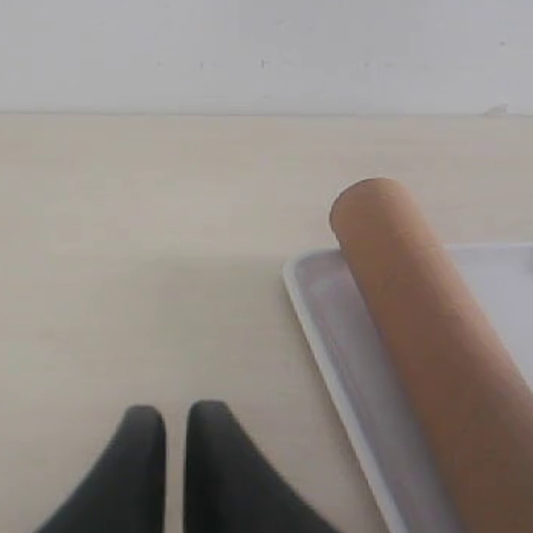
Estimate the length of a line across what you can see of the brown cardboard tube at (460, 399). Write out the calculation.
Physical size ≈ 4.8 cm
Endpoints: (420, 424), (515, 366)
Size in the image = √((515 - 420)² + (424 - 366)²) = 111 px
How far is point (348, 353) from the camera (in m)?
0.410
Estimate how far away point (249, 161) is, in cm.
60.1
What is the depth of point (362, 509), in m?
0.327
